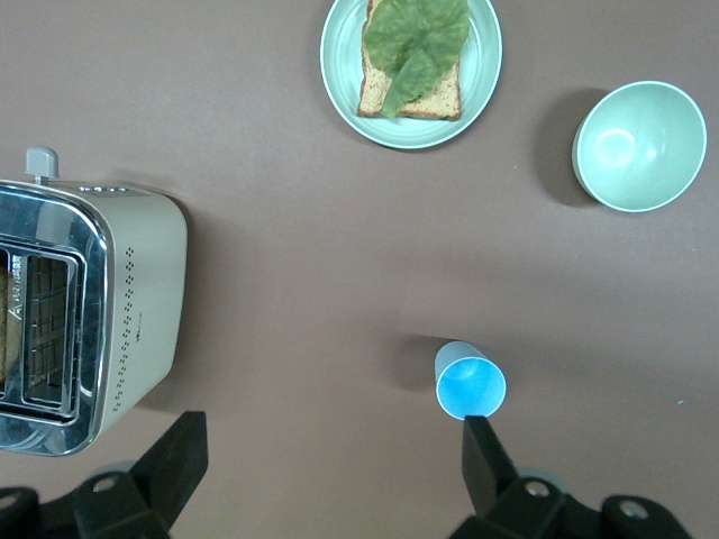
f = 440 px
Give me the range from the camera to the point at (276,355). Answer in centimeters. 57.0 centimeters
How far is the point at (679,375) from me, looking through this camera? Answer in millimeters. 562 millimeters
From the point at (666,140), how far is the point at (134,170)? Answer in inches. 24.5 inches
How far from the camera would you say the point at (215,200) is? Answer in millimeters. 534 millimeters
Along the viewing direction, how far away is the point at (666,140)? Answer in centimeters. 48.5 centimeters
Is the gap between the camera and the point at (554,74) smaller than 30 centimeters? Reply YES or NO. NO
